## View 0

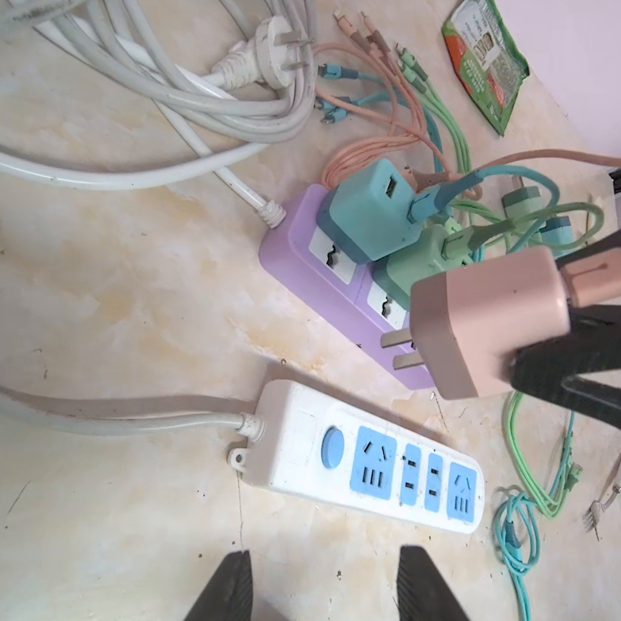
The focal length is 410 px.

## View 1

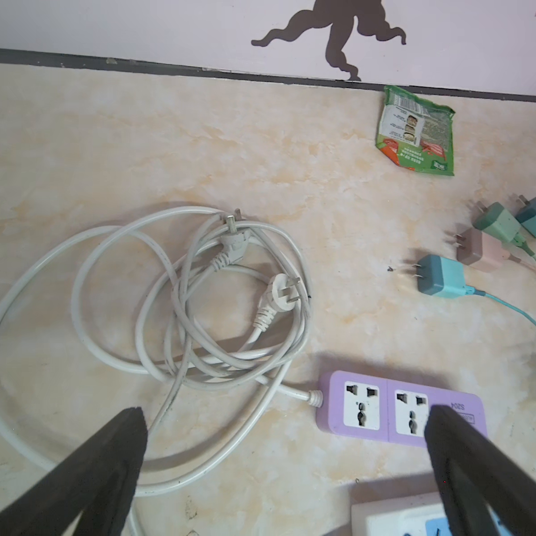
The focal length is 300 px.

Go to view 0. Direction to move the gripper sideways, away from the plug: left.
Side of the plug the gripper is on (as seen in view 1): left
